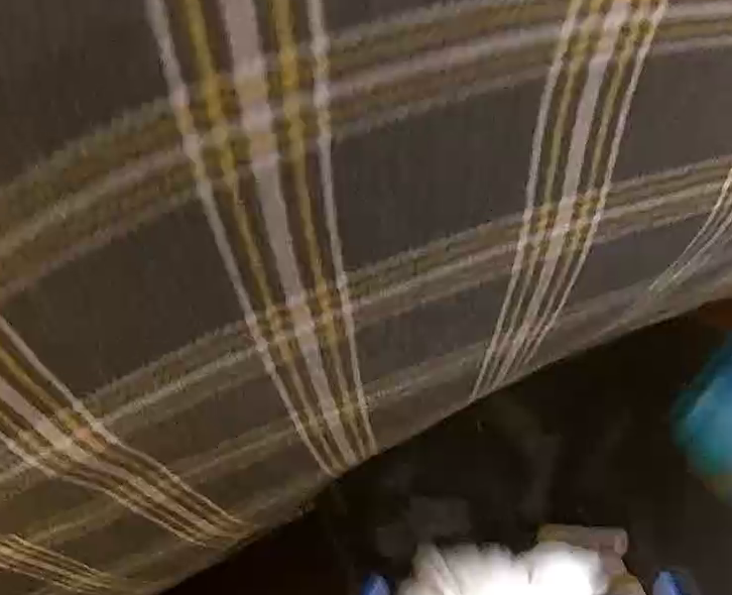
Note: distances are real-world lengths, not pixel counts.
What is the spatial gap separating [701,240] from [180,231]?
0.097 metres

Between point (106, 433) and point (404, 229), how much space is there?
50 mm

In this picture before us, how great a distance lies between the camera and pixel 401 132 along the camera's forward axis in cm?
6.4

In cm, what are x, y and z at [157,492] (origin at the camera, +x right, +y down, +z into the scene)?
(-4.0, 3.4, 10.8)

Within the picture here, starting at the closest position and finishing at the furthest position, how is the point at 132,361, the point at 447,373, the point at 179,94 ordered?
the point at 179,94 → the point at 132,361 → the point at 447,373

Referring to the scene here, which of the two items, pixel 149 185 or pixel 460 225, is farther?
pixel 460 225

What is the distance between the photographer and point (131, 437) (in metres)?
0.087

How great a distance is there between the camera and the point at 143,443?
0.294 ft

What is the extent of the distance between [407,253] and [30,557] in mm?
97

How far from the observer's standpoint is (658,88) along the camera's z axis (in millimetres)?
72

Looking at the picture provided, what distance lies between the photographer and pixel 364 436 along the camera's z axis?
0.430 ft

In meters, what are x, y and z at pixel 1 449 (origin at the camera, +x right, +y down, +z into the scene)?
(-0.053, 0.017, 0.075)

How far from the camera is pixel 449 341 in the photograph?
10.6cm

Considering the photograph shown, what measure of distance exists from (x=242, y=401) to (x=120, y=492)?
0.104ft

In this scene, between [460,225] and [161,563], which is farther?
[161,563]

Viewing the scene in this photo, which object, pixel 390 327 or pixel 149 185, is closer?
pixel 149 185

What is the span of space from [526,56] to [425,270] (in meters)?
0.033

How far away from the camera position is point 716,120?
0.264 ft

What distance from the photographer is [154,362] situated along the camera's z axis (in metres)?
0.076

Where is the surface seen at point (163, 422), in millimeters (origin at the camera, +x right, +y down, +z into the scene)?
(-30, 17, 87)

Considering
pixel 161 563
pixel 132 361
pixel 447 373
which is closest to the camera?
pixel 132 361

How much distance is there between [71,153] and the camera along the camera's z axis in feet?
0.163
